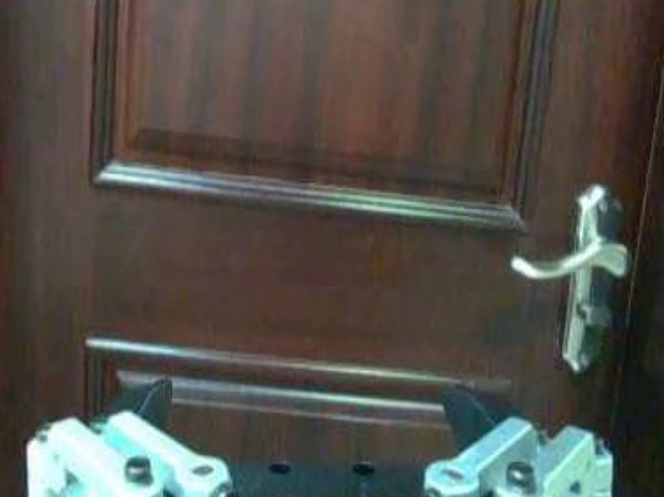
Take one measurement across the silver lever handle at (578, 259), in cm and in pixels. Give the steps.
Physical size ~ 11.4 cm
Endpoints: (511, 262), (629, 257)
Apparent size = sqrt((629 - 511)**2 + (262 - 257)**2) = 118 px
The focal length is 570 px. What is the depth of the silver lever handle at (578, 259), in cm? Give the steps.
Distance = focal length * physical size / apparent size = 570 * 11.4 / 118 = 55.1 cm
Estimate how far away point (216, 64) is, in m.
0.556
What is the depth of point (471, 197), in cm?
57.1
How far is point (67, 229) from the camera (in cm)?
57.1
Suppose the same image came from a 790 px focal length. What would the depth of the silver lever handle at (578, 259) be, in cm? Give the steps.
Distance = focal length * physical size / apparent size = 790 * 11.4 / 118 = 76.3 cm
